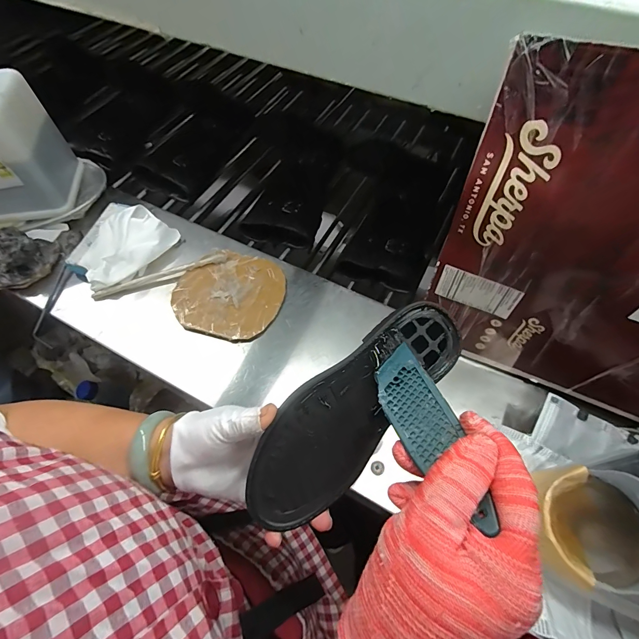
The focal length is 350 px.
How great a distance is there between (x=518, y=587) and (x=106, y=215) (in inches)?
25.70

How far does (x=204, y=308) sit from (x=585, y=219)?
43.5cm

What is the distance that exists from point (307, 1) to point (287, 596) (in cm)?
53.0

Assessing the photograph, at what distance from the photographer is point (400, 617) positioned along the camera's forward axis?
0.149 metres

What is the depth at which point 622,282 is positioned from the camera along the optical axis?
0.950 feet

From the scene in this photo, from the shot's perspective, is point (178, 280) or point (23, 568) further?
point (178, 280)

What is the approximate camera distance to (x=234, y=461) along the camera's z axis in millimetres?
283

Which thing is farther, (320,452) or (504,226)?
(504,226)

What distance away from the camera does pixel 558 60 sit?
0.732 feet

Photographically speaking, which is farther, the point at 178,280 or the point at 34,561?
the point at 178,280

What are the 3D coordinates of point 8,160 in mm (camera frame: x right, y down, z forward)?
(-438, -224, 488)

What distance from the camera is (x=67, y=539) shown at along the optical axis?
0.666 feet

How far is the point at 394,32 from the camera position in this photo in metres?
0.267

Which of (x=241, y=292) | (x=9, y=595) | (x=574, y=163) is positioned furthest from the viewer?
(x=241, y=292)

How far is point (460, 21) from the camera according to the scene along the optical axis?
0.796ft

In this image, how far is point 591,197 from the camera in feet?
0.845

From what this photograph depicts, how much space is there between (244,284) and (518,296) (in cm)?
35.1

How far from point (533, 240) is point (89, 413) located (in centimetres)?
43.9

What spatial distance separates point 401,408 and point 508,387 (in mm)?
310

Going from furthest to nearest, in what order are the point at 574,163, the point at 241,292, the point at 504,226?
the point at 241,292
the point at 504,226
the point at 574,163

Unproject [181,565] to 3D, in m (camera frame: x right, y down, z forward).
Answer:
(-0.095, 0.170, 0.240)

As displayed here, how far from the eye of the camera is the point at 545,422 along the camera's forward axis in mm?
369

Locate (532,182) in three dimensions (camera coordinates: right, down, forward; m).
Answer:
(0.169, -0.108, 0.274)
